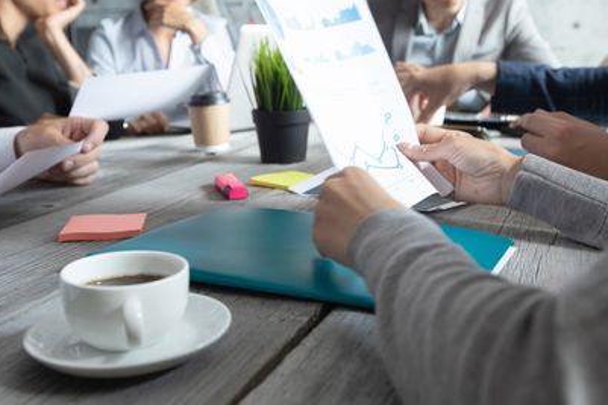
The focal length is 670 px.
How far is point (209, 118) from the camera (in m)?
1.495
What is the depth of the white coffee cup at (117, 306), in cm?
47.4
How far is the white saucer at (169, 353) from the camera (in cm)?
49.0
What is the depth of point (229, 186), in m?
1.063
